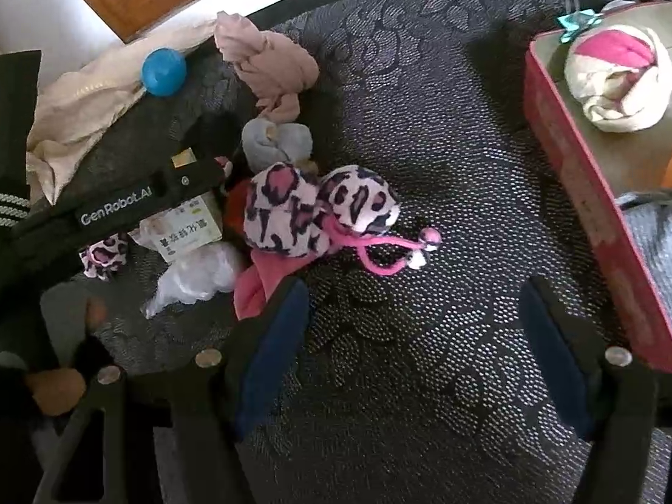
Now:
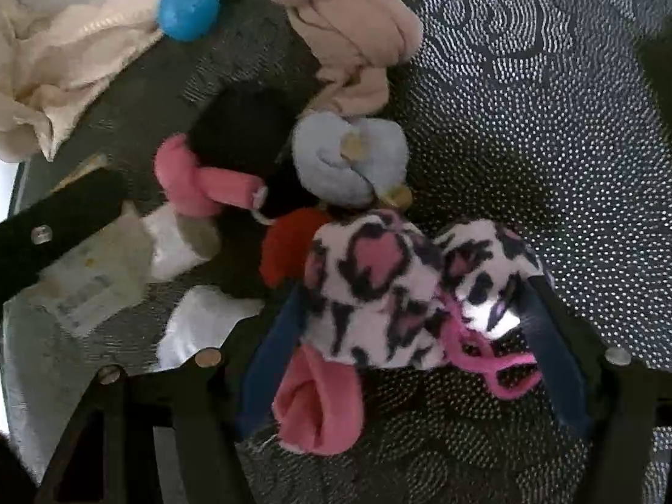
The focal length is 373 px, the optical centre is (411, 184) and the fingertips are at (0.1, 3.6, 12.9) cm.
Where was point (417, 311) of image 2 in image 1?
[306, 211]
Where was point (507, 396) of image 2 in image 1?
[382, 274]
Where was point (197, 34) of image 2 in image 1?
[173, 90]
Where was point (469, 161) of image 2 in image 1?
[351, 141]
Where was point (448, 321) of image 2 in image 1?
[326, 217]
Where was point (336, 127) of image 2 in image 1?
[263, 123]
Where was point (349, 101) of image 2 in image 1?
[275, 114]
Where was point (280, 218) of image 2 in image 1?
[236, 186]
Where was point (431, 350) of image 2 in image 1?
[320, 237]
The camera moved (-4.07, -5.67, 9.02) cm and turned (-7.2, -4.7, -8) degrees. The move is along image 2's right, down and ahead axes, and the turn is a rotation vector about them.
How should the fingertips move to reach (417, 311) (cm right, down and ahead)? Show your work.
Match in image 1: (306, 211)
Lens distortion: small
Corrected for the turn = (306, 211) rotated by (7.2, 4.7, 8) degrees = (339, 152)
Parallax in y = 152 - 311 = -159 px
Pixels from centre = 152 - 184 = -32 px
Depth = (focal length * move down - pixels from centre * move ahead) / parallax = (373 * (-5.67) - (-32) * 9.02) / (-159) = (-2114.91 - (-288.64)) / (-159) = -1826.27 / (-159) = 11.5 cm
Right of the camera = (x - centre x) * depth / focal length = (417 - 411) * 11.5 / 373 = 0.2 cm
Down from the camera = (y - centre y) * depth / focal length = (311 - 184) * 11.5 / 373 = 3.9 cm
From the fingertips = (right, down, depth) - fingertips = (0.2, 3.9, 11.5) - (0.1, 3.6, 12.9) = (0.1, 0.3, -1.4) cm
Between the fingers? yes
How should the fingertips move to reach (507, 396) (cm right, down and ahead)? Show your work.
Match in image 1: (382, 274)
Lens distortion: too large to triangulate
Depth by eye ≈ 11.9 cm
Right of the camera ≈ 3.5 cm
Down from the camera ≈ 7.9 cm
From the fingertips = (right, down, depth) - fingertips = (3.5, 7.9, 11.9) - (0.1, 3.6, 12.9) = (3.4, 4.3, -1.0) cm
Between the fingers? no
